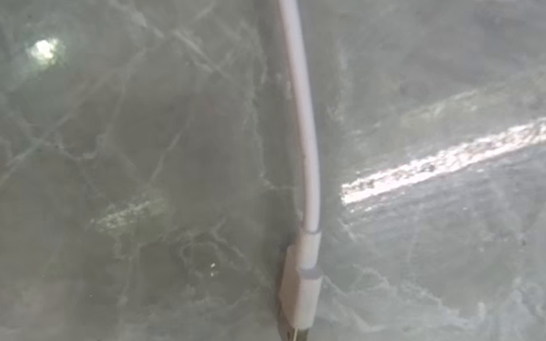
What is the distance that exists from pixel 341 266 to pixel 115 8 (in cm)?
8.9

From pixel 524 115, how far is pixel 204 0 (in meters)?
0.088

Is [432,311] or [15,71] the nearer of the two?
[15,71]

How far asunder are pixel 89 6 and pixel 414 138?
89 mm

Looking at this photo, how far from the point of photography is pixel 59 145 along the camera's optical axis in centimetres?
11.7

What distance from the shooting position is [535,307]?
0.135m

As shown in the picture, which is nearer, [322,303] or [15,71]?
[15,71]

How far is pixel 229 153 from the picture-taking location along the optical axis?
119 millimetres

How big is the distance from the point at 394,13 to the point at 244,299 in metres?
0.084

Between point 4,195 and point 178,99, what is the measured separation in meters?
0.055

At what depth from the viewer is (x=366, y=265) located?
0.129m

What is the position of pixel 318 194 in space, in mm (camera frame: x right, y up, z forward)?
(12, -6, 123)

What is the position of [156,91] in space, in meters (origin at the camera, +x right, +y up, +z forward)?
(-0.030, 0.019, 0.114)

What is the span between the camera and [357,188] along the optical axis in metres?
0.123

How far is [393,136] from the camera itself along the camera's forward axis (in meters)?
0.120

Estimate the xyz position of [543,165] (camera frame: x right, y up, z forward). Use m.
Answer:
(0.074, 0.001, 0.124)

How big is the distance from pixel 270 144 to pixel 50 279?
2.92 inches

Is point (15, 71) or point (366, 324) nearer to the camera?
point (15, 71)

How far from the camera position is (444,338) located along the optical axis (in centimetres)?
13.7

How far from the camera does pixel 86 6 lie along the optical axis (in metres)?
0.109

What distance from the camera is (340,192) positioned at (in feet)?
0.405
